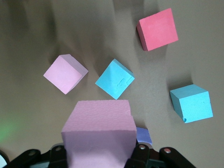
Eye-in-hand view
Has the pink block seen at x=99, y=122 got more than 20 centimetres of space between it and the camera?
no
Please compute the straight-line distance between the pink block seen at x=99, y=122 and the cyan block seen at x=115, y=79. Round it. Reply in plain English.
Just about 17 centimetres.
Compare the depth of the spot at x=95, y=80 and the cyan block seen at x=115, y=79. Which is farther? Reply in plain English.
The spot at x=95, y=80 is farther.
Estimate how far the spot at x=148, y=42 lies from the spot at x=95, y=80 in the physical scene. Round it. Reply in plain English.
approx 16 centimetres
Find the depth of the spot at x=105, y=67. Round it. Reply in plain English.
33 centimetres, roughly.
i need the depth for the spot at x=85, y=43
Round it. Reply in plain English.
Depth: 32 centimetres.
